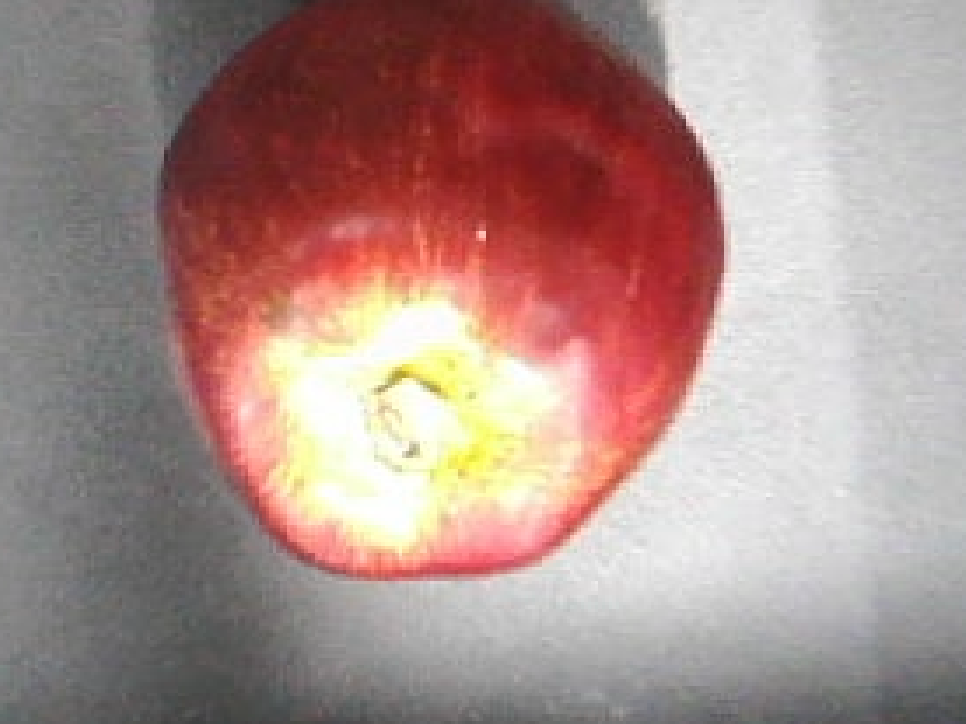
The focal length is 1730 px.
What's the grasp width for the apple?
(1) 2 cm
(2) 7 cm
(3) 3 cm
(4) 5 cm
2
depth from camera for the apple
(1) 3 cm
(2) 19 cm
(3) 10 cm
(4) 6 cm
2
